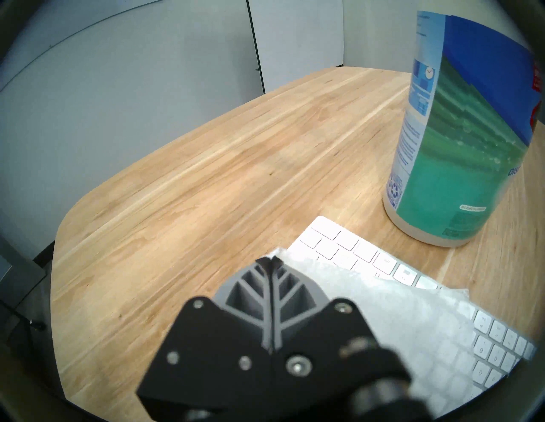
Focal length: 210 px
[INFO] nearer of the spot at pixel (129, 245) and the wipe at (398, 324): The wipe at (398, 324).
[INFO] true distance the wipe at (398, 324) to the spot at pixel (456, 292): 5.8 centimeters.
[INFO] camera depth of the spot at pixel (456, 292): 13.9 centimeters.
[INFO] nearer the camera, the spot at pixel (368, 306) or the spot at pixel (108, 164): The spot at pixel (368, 306).
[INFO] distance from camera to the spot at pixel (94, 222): 29.0 centimeters.
